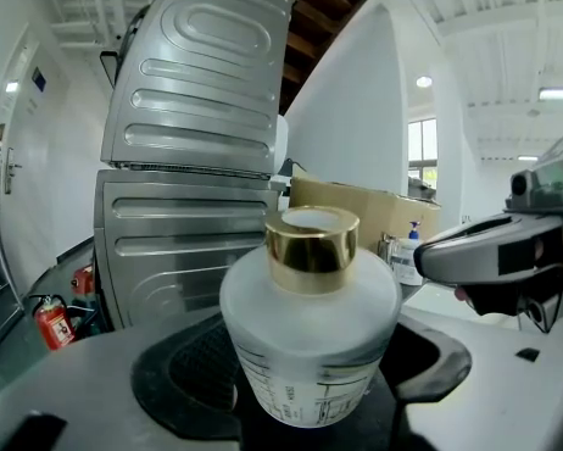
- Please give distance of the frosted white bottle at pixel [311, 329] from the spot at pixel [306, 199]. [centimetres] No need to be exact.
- 72 cm.
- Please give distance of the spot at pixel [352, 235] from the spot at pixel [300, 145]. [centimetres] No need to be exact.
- 184 cm.
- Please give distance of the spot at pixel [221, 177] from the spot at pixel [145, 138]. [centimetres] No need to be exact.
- 22 cm.
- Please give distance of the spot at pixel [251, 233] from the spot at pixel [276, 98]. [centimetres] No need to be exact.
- 44 cm.
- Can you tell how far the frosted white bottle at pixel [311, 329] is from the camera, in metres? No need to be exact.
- 0.05 m.
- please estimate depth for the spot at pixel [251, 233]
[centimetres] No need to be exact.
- 56 cm.
